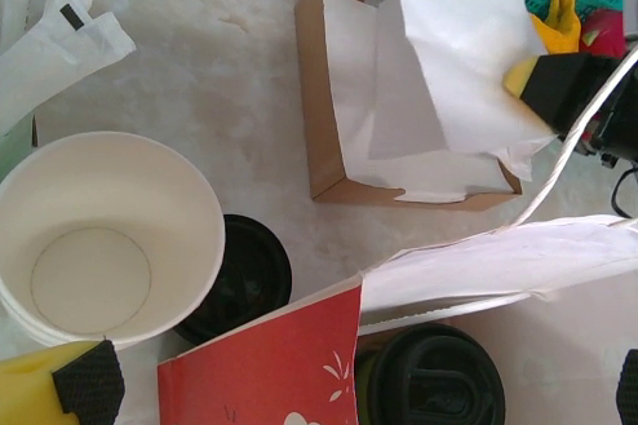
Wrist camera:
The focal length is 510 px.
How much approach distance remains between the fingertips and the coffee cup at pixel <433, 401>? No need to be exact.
~14 cm
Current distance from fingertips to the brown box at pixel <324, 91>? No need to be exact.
~36 cm
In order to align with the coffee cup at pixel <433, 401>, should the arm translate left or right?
right
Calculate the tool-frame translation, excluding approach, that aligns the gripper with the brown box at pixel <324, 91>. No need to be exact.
4 cm left and 5 cm down
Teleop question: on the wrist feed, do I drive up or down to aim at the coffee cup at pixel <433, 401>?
down
